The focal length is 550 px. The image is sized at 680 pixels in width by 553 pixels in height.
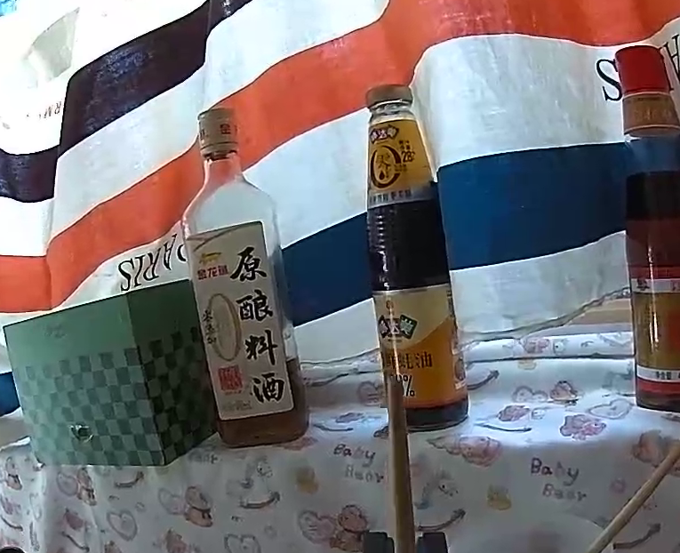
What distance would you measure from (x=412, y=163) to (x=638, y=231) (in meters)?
0.158

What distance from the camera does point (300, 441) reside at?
0.380 metres

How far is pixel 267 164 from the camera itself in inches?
16.94

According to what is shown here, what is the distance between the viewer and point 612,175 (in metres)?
0.344

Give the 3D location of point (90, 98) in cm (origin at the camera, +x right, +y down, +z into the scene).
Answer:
(-22.8, -17.4, 44.9)

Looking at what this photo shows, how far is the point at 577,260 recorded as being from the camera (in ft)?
1.055

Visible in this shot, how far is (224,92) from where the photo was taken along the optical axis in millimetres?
432

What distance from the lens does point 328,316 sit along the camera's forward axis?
0.437 m

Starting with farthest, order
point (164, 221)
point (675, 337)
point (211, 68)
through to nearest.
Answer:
point (164, 221)
point (211, 68)
point (675, 337)

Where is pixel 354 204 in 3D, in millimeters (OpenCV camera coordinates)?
(10, -55, 414)

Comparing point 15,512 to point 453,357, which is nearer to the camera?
point 453,357

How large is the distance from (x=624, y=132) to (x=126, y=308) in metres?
0.367

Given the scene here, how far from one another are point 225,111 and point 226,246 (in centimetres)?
10.4

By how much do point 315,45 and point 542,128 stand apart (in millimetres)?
190

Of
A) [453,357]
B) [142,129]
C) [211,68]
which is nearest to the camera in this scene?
[453,357]

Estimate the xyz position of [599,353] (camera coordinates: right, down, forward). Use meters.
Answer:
(0.209, 0.056, 0.403)

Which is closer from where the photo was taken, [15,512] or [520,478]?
[520,478]

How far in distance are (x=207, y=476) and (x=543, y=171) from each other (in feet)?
1.046

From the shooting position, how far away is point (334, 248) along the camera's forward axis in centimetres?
42.3

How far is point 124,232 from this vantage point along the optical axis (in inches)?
20.18

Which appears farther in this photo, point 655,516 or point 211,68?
point 211,68

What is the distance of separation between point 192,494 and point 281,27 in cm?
37.4

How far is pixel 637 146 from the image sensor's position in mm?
324
